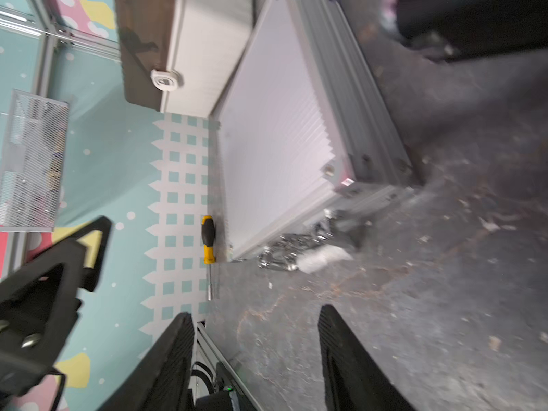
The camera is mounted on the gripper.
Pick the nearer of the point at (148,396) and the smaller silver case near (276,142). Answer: point at (148,396)
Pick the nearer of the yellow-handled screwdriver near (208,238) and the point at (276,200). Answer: point at (276,200)
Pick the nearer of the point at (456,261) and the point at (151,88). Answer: point at (456,261)
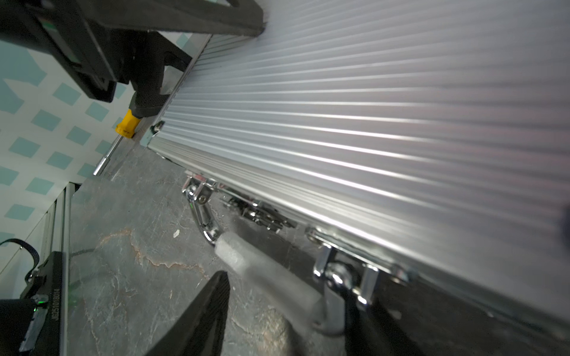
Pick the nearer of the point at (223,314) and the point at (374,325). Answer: point at (374,325)
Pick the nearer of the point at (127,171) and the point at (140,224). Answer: point at (140,224)
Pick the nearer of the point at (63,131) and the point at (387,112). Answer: point at (387,112)
